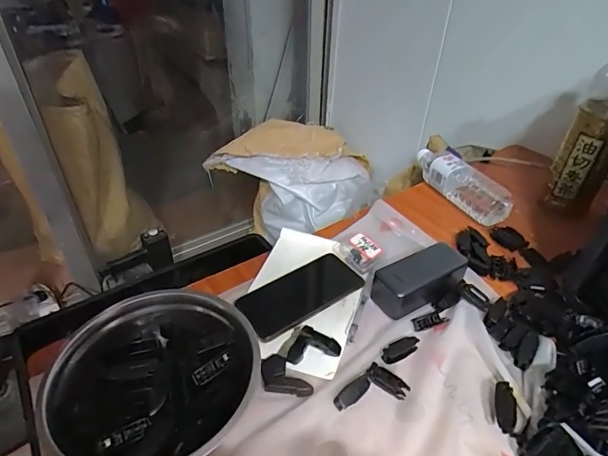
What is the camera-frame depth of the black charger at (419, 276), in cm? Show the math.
Opposite edges: (373, 301), (466, 258)
Physical size across the view ~ 14.0 cm
Size in the image = sqrt((466 - 373)**2 + (301 - 258)**2) = 102 px
Focal length ~ 410 px
Depth = focal length * physical size / size in the image = 410 * 14.0 / 102 = 56.3 cm
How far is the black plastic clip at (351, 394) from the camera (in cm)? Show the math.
Opposite edges: (335, 406), (367, 375)
Physical size across the view ~ 5.0 cm
Size in the image = sqrt((367 - 335)**2 + (406 - 375)**2) = 45 px
Depth = focal length * physical size / size in the image = 410 * 5.0 / 45 = 45.6 cm
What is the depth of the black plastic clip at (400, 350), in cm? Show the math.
Opposite edges: (381, 358), (419, 340)
Physical size across the view ~ 5.1 cm
Size in the image = sqrt((419 - 381)**2 + (358 - 340)**2) = 42 px
Depth = focal length * physical size / size in the image = 410 * 5.1 / 42 = 49.8 cm
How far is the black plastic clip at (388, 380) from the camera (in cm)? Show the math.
Opposite edges: (367, 369), (406, 394)
Physical size across the view ~ 5.2 cm
Size in the image = sqrt((406 - 367)**2 + (394 - 369)**2) = 46 px
Depth = focal length * physical size / size in the image = 410 * 5.2 / 46 = 46.3 cm
